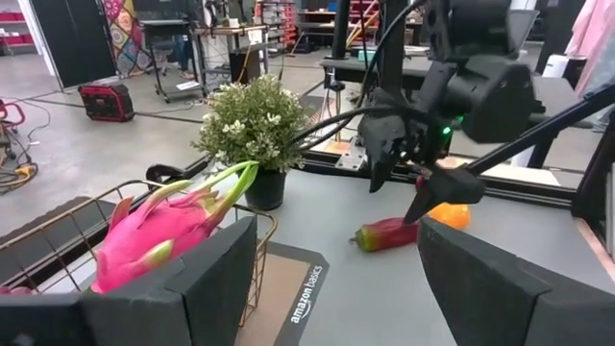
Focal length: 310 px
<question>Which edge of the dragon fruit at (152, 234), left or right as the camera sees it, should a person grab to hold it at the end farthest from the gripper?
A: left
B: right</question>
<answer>A</answer>
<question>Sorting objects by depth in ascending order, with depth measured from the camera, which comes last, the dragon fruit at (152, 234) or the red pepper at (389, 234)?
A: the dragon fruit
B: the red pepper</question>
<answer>B</answer>
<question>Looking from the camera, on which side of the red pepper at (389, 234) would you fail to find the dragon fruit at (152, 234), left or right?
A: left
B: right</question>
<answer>B</answer>
